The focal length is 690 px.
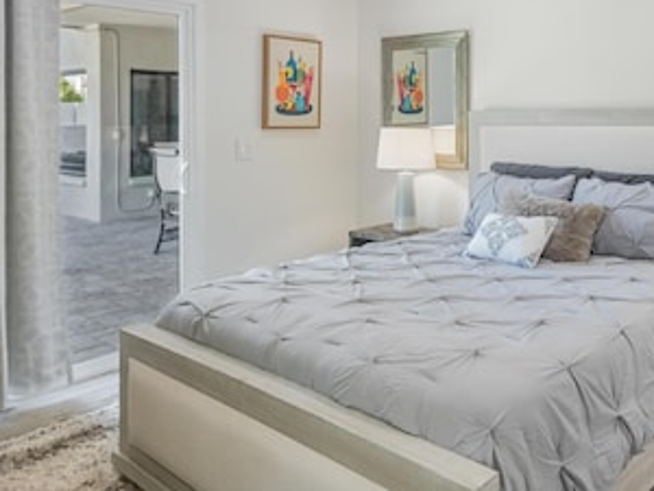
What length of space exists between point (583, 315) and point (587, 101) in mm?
1868

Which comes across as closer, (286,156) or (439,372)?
(439,372)

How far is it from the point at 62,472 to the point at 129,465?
1.00 ft

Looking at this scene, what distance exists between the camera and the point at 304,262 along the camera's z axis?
3.01 metres

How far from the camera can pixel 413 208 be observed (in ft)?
14.1

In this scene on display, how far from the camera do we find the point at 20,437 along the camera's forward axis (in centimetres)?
310

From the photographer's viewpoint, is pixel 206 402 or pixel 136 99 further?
pixel 136 99

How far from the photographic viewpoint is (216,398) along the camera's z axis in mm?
2157

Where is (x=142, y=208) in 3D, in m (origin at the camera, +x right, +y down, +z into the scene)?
(-1.07, -0.24, 4.29)

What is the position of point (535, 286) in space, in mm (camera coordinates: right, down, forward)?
(765, 150, 2480)

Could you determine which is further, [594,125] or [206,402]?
[594,125]

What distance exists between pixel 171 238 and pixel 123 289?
0.55 meters

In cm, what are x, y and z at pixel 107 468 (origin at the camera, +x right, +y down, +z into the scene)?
(-79, 81, 280)

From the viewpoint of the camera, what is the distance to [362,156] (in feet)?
15.9

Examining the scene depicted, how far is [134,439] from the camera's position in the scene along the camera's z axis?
263 cm

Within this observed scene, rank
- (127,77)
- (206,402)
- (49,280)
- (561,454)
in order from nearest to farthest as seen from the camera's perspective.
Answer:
(561,454), (206,402), (49,280), (127,77)

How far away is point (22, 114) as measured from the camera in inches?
125

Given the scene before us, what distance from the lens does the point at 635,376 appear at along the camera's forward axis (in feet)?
6.57

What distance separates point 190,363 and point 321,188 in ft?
8.38

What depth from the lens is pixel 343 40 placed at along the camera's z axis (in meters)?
4.68

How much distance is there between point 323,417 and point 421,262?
131cm

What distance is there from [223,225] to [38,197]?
1120mm

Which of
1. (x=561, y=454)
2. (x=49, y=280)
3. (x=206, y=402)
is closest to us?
(x=561, y=454)
